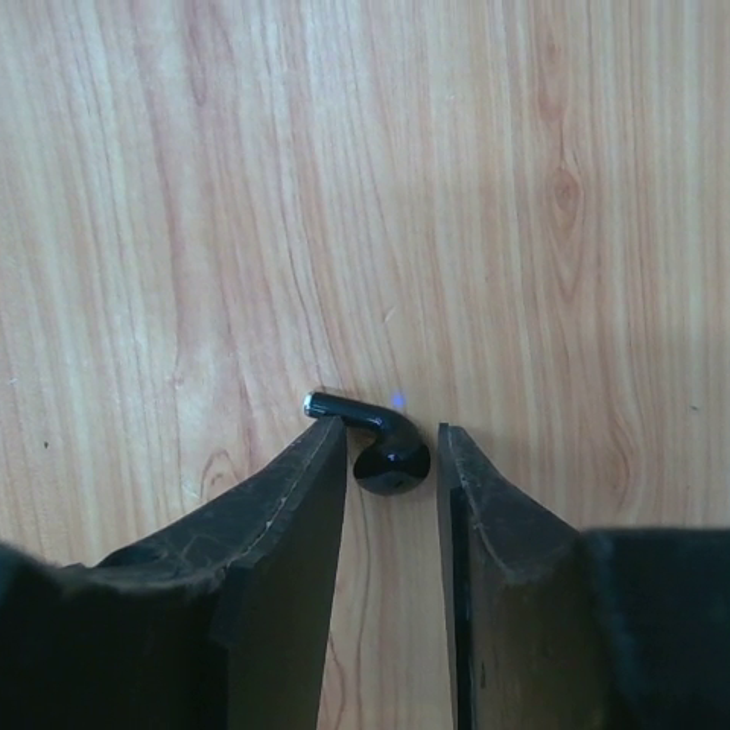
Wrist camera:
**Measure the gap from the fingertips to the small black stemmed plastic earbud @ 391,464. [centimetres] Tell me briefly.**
Estimated at 0.6 cm.

